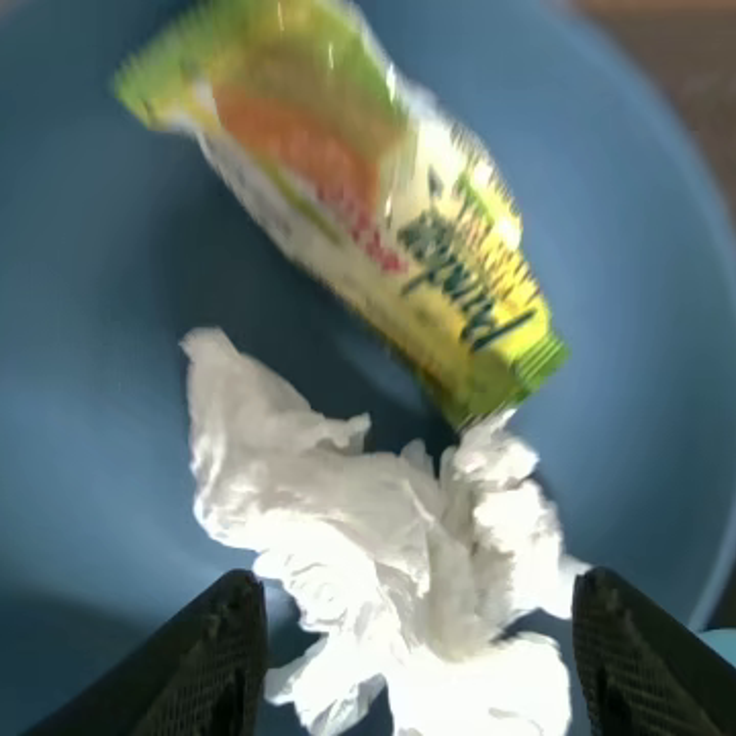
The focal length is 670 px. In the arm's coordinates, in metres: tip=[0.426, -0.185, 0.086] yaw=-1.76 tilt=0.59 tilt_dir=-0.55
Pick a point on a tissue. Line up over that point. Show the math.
Tissue: at (411, 553)
Going straight down, the gripper lands at: (351, 542)
Gap right in the picture ~ 0.014 m
Gap up in the picture ~ -0.002 m
Picture right, in the arm's axes = (cos(yaw), sin(yaw)) = (cos(-1.76), sin(-1.76)) = (-0.188, -0.982)
Picture up, in the arm's axes = (-sin(yaw), cos(yaw)) = (0.982, -0.188)
Move = gap right * picture right + gap up * picture up = 0.014 * (-0.188, -0.982) + (-0.002) * (0.982, -0.188) = (-0.005, -0.013) m
Goal = tip + move = (0.426, -0.185) + (-0.005, -0.013) = (0.421, -0.198) m
Length of the move = sqrt((-0.005)**2 + (-0.013)**2) = 0.014 m
Already lined up (within 0.02 m)? 0.014 < 0.02, so yes
